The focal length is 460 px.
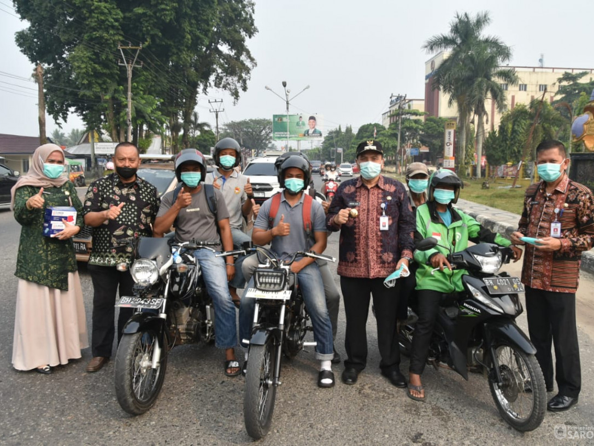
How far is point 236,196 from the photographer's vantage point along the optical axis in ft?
16.3

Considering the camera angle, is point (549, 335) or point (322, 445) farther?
point (549, 335)

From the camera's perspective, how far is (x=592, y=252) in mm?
7697

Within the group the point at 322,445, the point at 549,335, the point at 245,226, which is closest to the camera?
the point at 322,445

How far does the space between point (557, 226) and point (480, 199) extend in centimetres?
1729

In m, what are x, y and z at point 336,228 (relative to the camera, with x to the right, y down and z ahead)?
(0.30, 0.04, 3.43)

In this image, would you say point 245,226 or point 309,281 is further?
point 245,226

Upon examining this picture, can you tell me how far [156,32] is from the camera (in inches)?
1083

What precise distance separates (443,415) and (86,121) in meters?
32.3

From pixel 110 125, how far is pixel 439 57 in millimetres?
64911

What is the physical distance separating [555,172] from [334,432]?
2249 mm

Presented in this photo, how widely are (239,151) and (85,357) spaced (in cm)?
238

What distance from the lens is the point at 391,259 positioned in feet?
11.2

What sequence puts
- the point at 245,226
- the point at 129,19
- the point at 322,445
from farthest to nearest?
the point at 129,19, the point at 245,226, the point at 322,445

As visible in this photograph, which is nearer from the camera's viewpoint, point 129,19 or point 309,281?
point 309,281

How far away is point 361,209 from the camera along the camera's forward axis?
3.45 meters

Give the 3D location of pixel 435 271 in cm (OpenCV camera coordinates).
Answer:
(101, 35, 331)

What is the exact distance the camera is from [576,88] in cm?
6311

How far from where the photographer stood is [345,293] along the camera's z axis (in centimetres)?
360

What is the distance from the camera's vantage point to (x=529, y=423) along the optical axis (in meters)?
2.71

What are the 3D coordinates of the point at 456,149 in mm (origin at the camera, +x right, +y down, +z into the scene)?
(14296, -6552, 40801)

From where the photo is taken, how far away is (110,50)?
27.1m

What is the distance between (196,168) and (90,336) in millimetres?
2096
